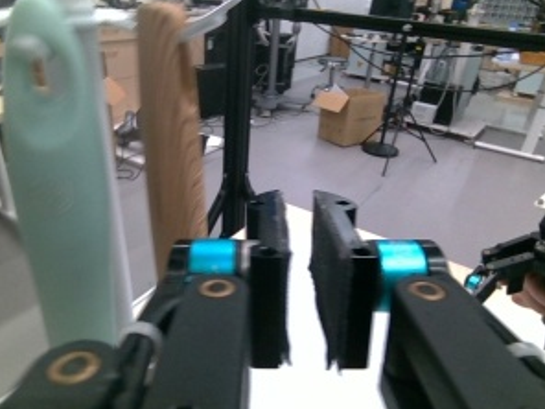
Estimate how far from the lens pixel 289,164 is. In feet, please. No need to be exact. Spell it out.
nine feet
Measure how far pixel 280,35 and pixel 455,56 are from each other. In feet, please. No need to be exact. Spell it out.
six feet
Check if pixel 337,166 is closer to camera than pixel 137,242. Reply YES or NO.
NO
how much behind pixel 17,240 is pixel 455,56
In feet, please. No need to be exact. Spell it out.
six feet
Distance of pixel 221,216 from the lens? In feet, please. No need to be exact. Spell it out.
six feet
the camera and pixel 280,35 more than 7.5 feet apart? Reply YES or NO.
YES
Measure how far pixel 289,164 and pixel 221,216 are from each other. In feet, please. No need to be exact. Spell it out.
three feet
